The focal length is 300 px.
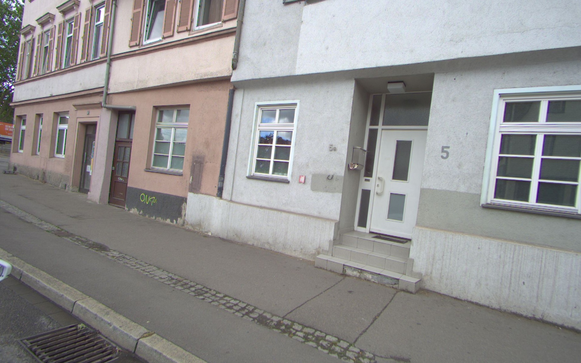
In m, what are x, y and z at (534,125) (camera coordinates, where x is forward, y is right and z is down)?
(4.25, 3.46, -0.88)

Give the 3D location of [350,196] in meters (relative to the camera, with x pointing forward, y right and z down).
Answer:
(5.98, 1.18, 0.14)

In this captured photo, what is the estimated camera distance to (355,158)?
5828 mm

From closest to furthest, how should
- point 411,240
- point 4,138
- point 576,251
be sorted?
point 576,251
point 411,240
point 4,138

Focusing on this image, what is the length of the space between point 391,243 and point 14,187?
13039 millimetres

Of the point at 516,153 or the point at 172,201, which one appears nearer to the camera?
the point at 516,153

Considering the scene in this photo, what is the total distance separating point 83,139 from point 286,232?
963 cm

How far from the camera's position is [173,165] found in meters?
8.40

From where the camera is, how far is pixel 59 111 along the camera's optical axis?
12.2 m

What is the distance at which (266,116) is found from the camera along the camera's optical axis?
7.19 meters

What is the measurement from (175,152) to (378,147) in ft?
18.1

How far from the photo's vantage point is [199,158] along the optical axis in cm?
758

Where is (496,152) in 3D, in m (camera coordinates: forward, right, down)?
(4.46, 3.05, -0.53)

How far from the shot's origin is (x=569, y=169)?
4.03 metres

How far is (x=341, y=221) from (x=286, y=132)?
7.32 feet

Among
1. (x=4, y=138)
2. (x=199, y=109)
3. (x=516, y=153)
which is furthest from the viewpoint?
(x=4, y=138)

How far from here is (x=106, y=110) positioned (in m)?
9.89

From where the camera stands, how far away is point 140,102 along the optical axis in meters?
8.97

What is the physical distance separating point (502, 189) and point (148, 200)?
27.3 ft

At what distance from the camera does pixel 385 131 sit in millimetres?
6201

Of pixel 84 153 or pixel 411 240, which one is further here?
pixel 84 153

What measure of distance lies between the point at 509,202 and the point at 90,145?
518 inches

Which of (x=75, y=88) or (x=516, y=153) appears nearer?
(x=516, y=153)
